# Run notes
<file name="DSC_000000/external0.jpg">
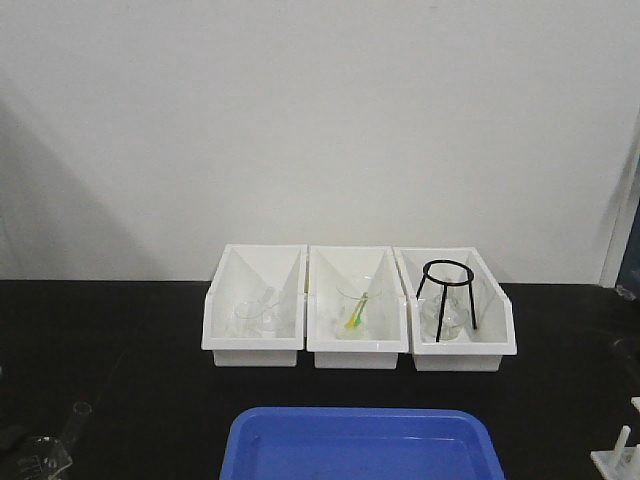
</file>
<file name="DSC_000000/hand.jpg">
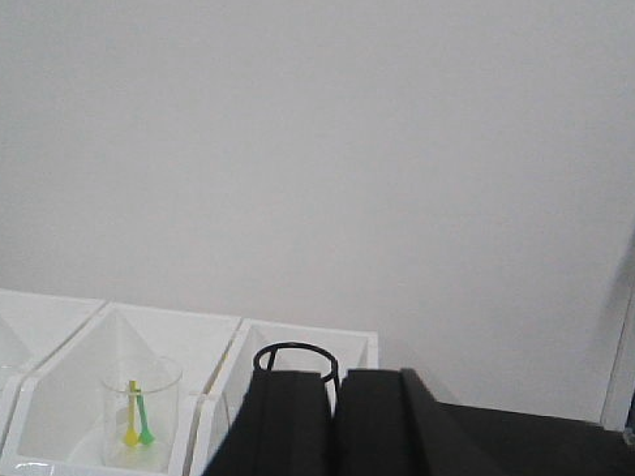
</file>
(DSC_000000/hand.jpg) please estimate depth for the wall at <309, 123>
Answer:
72.2 cm.
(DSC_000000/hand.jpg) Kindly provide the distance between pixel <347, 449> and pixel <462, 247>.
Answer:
67.2 cm.
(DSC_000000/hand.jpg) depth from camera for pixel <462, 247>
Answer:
74.4 cm.
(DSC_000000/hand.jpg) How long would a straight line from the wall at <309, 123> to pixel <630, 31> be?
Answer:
34.5 cm.
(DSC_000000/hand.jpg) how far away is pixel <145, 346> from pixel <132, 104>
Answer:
27.3 cm.
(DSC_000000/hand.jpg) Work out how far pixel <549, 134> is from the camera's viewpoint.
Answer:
70.0 cm.
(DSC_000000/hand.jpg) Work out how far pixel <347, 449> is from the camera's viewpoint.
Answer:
9.3 cm.
